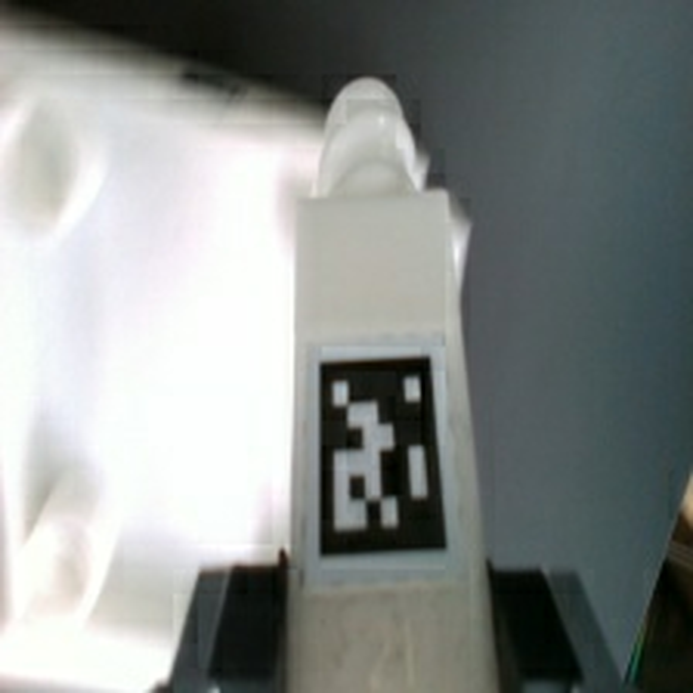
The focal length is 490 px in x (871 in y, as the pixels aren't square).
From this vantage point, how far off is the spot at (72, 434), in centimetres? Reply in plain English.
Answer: The spot at (72, 434) has a depth from the camera of 23 cm.
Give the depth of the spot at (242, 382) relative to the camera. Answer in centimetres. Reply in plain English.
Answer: The spot at (242, 382) is at a depth of 23 cm.
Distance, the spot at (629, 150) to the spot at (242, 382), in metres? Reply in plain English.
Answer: As the crow flies, the spot at (629, 150) to the spot at (242, 382) is 0.18 m.
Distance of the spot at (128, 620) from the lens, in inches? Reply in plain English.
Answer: The estimated depth of the spot at (128, 620) from the camera is 10 in.
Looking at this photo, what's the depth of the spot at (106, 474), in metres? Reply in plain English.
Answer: Relative to the camera, the spot at (106, 474) sits at a depth of 0.24 m.
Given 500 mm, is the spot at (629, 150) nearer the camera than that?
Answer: Yes.
